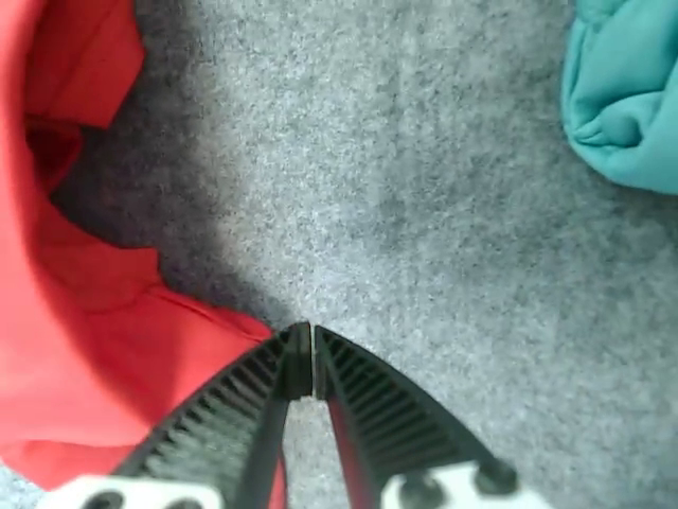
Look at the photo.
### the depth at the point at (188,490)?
7.3 centimetres

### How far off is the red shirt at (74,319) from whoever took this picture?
12.3 centimetres

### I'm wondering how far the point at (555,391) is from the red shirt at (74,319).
14.4 centimetres

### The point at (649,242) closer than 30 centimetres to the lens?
yes

